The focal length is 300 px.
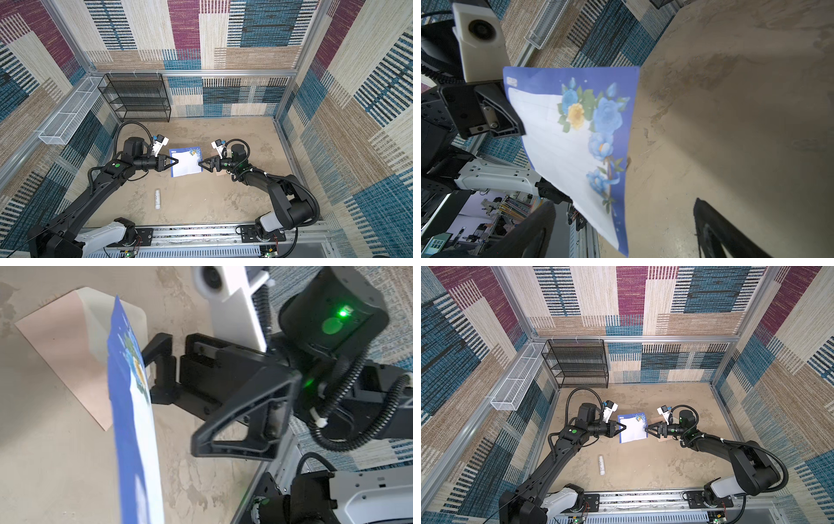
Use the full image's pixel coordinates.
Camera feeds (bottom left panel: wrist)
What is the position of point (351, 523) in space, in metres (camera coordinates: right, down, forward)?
(0.202, 0.173, 0.449)

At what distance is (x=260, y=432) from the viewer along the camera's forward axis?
0.744ft

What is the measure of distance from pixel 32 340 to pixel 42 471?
0.482ft

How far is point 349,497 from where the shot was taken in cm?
44.7

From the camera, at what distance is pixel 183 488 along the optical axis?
1.452 ft

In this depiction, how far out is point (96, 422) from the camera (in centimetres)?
36.4

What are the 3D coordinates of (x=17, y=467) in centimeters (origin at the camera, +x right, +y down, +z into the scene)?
(-19.2, 6.9, 27.3)

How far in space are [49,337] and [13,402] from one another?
0.321 ft

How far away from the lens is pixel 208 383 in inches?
10.98

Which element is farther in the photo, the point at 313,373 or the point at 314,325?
the point at 313,373

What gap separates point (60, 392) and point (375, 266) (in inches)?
23.99

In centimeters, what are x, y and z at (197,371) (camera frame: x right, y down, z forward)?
(-1.2, -2.0, 28.4)

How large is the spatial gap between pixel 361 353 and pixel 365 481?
0.23 m

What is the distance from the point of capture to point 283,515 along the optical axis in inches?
19.86

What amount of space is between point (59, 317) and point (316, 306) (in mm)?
306

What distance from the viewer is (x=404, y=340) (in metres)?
0.65

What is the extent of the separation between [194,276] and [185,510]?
313 millimetres

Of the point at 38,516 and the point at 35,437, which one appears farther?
the point at 35,437

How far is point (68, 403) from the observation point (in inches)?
13.47

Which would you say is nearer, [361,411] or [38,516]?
[38,516]

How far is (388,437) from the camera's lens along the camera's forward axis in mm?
338
